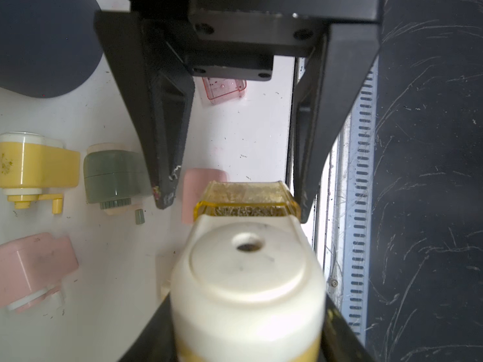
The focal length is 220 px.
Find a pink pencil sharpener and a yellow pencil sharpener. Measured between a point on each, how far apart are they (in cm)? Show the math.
Pink pencil sharpener: at (24, 267), depth ≈ 25.2 cm
Yellow pencil sharpener: at (35, 166), depth ≈ 26.4 cm
Difference across the image ≈ 11.1 cm
Depth difference = 26.4 − 25.2 = 1.2 cm
Distance = √(difference across the image² + depth difference²) = √(11.1² + 1.2²) = 11.2 cm
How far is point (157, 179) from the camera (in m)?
0.108
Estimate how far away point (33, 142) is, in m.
0.262
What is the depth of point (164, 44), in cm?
10.0
